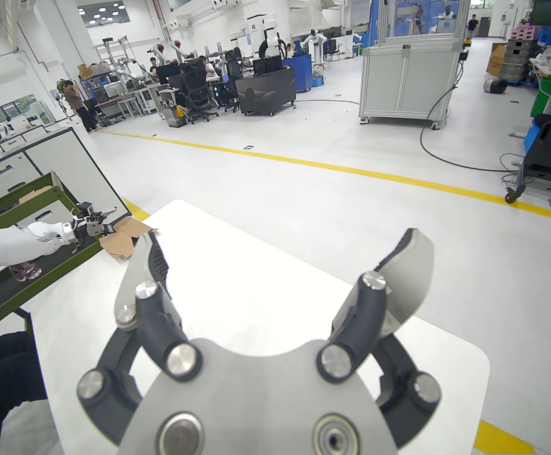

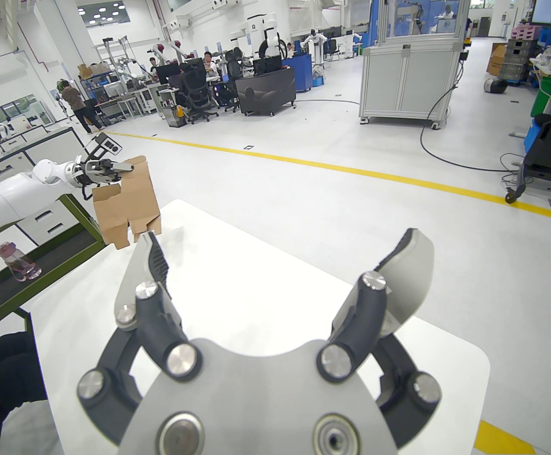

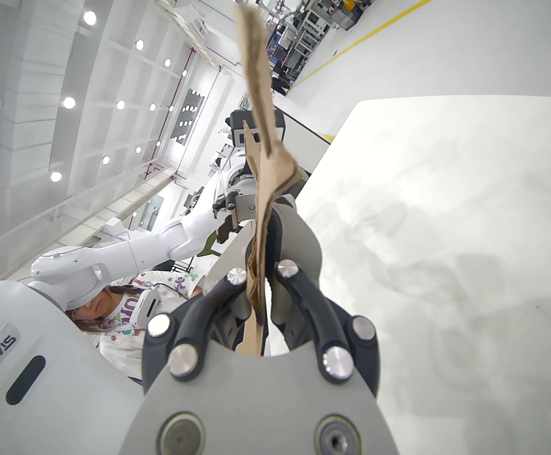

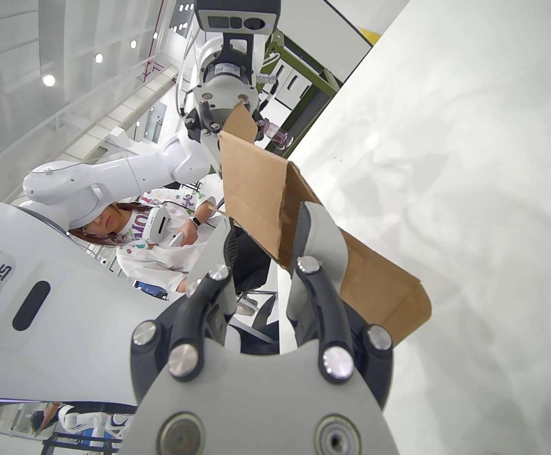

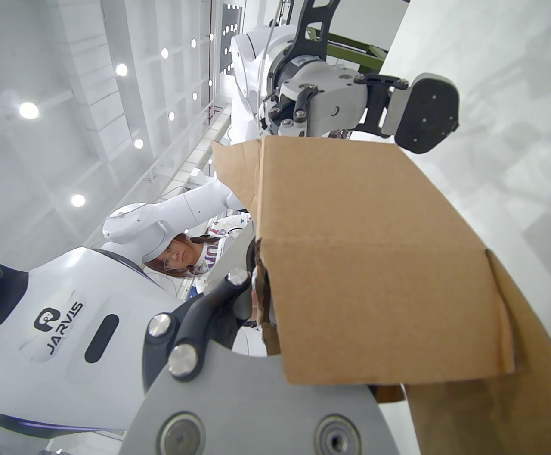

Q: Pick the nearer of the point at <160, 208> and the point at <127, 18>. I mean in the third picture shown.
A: The point at <127, 18>
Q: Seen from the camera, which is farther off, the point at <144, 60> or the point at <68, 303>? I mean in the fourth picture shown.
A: The point at <144, 60>
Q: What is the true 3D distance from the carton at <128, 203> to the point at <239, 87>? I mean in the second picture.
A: Around 360 cm
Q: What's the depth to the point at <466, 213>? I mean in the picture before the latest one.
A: Around 20 cm
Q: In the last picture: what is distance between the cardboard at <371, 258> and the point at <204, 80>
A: Around 735 cm
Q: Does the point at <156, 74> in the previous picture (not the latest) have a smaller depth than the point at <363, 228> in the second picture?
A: No
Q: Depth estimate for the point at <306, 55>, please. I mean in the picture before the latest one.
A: Around 87 cm
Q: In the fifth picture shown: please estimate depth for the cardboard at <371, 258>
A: Around 6 cm
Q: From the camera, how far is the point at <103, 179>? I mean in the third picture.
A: Around 511 cm
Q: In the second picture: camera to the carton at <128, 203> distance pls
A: Around 51 cm
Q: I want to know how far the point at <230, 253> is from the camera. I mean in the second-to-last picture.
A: Around 11 cm
